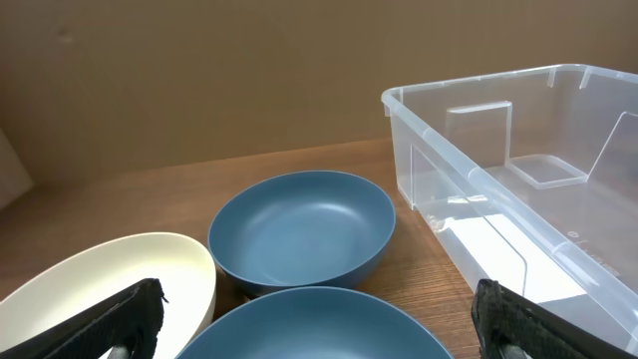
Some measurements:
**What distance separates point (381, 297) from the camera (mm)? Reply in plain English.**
In camera coordinates, point (381, 297) has a depth of 305 mm.

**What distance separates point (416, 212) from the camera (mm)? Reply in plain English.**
In camera coordinates, point (416, 212) has a depth of 412 mm.

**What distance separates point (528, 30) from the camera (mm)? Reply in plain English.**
In camera coordinates, point (528, 30) has a depth of 540 mm.

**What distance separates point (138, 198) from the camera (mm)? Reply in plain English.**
In camera coordinates, point (138, 198) has a depth of 525 mm.

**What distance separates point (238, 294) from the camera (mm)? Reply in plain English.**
In camera coordinates, point (238, 294) has a depth of 329 mm.

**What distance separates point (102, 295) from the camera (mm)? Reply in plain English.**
In camera coordinates, point (102, 295) has a depth of 328 mm.

